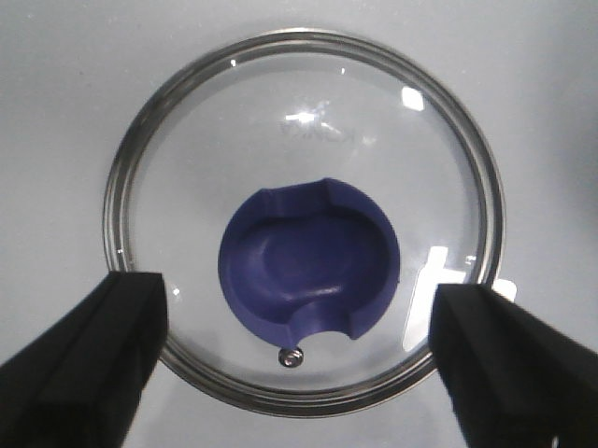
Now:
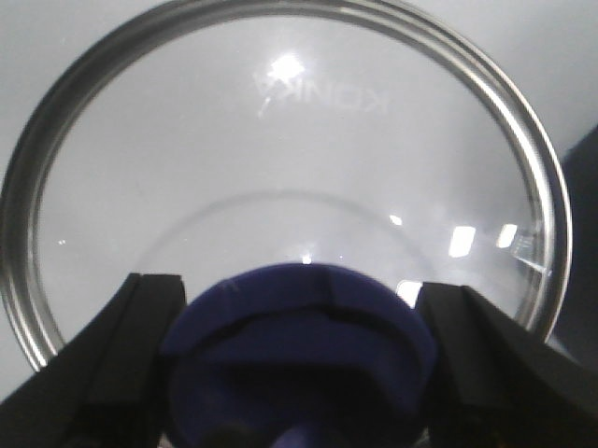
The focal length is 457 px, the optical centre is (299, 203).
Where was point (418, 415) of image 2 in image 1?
moved
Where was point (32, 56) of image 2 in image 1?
out of view
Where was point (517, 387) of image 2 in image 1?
on the gripper
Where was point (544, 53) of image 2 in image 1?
out of view
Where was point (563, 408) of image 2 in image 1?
on the gripper
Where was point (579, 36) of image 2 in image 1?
out of view
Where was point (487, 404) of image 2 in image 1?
on the gripper
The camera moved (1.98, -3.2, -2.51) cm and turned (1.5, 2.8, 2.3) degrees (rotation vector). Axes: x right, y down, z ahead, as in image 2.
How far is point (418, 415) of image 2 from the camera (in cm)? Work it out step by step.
In image 1: it moved, so can't triangulate
Depth by eye ≈ 9.1 cm
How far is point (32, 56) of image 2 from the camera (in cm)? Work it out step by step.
In image 1: out of view, so can't triangulate
Depth by eye ≈ 21.3 cm
